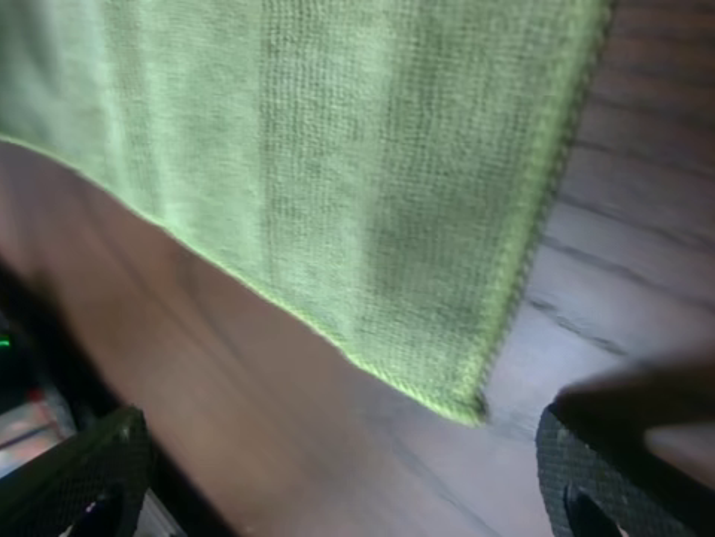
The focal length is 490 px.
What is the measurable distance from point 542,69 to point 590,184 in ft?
0.062

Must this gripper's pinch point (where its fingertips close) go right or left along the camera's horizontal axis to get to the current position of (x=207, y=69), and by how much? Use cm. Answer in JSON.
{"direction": "left", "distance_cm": 3.6}

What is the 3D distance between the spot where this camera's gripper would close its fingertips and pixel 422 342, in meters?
0.030

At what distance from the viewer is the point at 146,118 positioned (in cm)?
16.0

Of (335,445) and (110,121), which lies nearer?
(335,445)

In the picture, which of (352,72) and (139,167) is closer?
(352,72)

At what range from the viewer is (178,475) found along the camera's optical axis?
0.291m

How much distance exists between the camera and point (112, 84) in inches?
6.62

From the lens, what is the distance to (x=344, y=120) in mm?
103

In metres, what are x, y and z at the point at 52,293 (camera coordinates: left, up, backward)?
(0.228, -0.018, -0.350)

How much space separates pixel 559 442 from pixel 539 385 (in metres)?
0.011

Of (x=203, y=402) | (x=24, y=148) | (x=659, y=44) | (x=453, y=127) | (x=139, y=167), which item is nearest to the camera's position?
(x=659, y=44)

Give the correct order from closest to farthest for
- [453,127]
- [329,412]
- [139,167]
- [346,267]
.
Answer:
[453,127]
[346,267]
[329,412]
[139,167]

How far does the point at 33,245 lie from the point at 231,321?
25.4cm

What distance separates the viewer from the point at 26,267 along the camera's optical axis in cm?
38.0

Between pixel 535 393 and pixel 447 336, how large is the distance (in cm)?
2.0

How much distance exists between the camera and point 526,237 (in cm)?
8.5

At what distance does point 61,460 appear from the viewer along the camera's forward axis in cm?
6.8

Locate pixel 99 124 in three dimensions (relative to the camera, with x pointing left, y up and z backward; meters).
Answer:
(0.103, 0.057, -0.188)

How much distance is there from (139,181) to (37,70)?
0.293ft

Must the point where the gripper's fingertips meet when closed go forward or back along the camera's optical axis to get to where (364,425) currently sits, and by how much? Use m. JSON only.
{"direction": "forward", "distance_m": 0.043}

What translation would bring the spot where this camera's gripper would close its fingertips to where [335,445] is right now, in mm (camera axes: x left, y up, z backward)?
(3, -21, -58)

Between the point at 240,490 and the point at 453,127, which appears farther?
the point at 240,490

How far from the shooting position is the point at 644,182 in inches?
2.78

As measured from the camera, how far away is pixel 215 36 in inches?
4.75

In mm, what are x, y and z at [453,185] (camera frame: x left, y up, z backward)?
(-18, 15, -91)

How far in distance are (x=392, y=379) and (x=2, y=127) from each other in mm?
288
